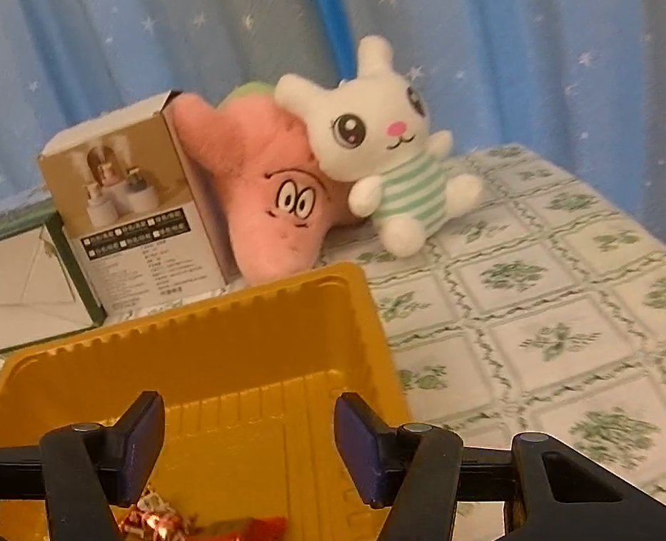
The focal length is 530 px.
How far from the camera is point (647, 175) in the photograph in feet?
2.310

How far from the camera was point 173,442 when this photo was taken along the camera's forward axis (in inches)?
13.20

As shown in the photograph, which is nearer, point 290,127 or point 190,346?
point 190,346

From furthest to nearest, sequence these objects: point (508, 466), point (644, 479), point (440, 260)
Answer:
1. point (440, 260)
2. point (644, 479)
3. point (508, 466)

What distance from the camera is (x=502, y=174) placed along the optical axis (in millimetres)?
581

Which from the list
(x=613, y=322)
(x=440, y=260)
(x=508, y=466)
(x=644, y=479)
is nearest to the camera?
(x=508, y=466)

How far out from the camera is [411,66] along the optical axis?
61.7cm

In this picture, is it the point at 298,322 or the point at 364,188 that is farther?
the point at 364,188

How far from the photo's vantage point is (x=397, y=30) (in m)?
0.595

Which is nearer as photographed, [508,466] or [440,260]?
[508,466]

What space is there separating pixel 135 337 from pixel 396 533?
31.6 centimetres

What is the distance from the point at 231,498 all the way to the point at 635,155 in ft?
2.366

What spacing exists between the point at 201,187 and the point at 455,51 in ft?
1.161

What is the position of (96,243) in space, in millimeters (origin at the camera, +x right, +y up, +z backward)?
(-228, 27, -482)

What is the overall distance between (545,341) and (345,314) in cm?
13.9

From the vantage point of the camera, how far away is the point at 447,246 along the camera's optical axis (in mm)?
476

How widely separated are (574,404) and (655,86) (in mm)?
573

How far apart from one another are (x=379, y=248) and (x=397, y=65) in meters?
0.259

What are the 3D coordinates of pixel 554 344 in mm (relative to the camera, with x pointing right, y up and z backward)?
(150, -48, -335)

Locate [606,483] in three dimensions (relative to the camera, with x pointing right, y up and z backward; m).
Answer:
(0.046, -0.034, -0.074)

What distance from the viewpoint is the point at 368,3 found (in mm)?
579

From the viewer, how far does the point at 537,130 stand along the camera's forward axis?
69.9cm

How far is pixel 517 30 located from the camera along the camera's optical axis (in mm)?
630
